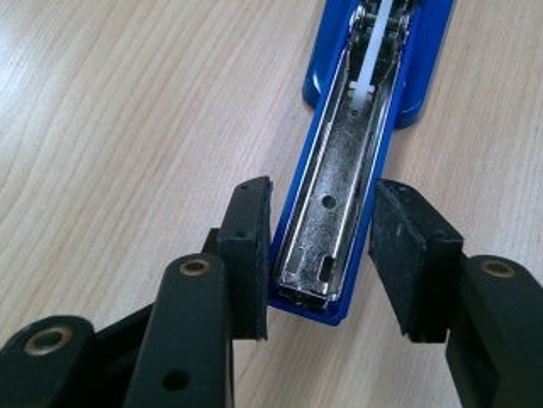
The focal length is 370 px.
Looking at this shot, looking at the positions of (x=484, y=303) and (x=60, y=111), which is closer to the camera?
(x=484, y=303)

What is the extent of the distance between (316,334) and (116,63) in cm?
14.7

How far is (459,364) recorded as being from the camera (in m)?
0.070

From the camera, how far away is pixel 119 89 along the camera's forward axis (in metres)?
0.167

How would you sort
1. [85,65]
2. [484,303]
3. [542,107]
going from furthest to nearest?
[85,65]
[542,107]
[484,303]

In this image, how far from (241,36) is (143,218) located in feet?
0.309

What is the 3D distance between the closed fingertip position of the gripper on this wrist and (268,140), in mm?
53

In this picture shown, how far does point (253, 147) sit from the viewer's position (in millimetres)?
153

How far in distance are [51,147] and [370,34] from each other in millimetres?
138

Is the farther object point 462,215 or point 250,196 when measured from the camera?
point 462,215

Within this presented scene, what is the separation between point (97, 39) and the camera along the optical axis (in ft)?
0.583

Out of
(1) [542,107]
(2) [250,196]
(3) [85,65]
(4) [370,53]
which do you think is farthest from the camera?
(3) [85,65]

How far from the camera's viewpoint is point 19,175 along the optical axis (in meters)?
0.158

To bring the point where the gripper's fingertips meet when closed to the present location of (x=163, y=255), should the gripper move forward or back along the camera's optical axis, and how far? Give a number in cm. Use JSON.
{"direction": "forward", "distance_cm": 3.0}

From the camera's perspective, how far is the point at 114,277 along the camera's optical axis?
5.51 inches

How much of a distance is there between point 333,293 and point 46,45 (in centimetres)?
17.7

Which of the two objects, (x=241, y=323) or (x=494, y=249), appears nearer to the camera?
(x=241, y=323)

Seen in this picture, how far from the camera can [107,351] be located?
2.60 inches

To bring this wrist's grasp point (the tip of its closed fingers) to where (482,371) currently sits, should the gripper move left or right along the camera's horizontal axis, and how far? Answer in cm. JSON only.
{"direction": "right", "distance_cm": 2.3}

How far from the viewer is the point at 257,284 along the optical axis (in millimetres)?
79

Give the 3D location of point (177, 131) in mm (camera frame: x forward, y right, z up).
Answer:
(158, -40, 31)

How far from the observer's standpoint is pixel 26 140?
6.41 inches

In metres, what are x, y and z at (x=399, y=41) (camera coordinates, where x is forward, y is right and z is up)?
(0.130, 0.046, 0.058)

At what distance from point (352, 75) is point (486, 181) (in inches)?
2.63

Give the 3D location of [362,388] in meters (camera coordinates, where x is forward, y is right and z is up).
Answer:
(0.121, 0.030, -0.062)

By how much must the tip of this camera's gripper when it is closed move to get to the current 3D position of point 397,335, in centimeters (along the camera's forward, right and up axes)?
(1.4, 3.0, -4.3)

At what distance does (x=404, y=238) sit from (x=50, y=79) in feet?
0.568
